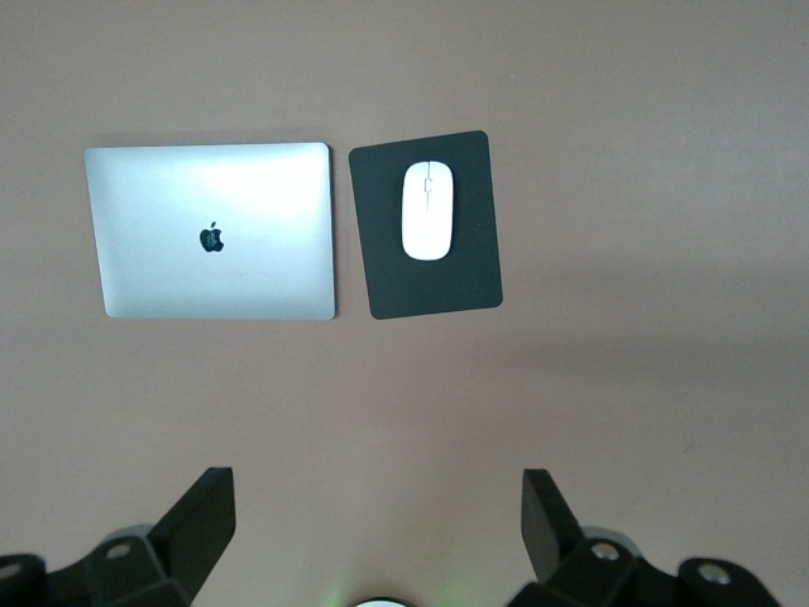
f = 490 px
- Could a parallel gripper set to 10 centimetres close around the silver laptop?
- no
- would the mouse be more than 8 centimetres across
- no
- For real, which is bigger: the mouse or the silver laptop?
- the silver laptop
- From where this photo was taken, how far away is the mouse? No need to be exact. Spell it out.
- fifty-seven centimetres
